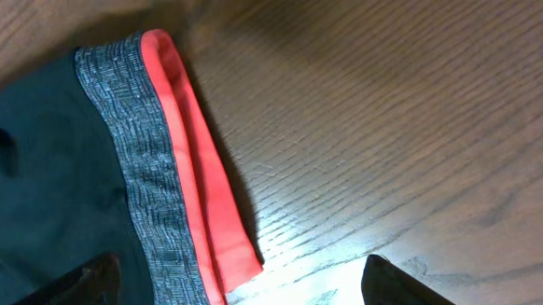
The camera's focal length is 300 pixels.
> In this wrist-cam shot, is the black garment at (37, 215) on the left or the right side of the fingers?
left
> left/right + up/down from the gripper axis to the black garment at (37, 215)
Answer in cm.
13.8 to the left, then 4.3 down
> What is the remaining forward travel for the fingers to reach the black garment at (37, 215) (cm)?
9.7
